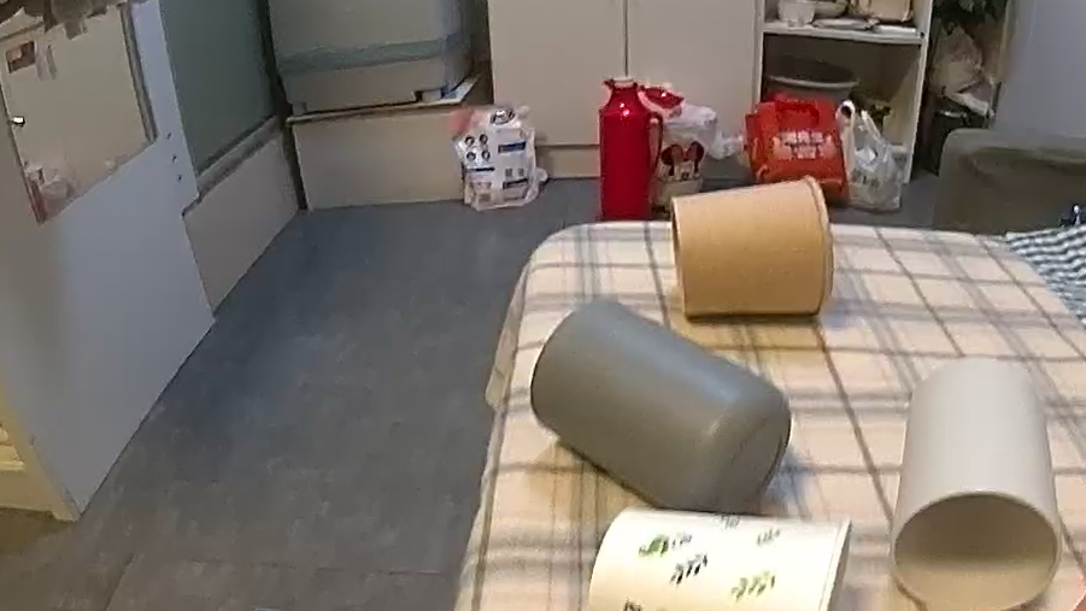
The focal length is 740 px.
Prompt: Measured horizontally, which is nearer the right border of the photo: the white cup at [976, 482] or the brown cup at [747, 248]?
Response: the white cup

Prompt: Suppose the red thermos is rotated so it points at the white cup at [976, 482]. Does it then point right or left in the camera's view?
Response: right

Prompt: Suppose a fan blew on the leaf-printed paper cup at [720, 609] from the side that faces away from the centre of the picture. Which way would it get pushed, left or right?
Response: left

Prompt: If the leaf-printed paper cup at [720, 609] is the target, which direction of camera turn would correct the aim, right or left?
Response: right

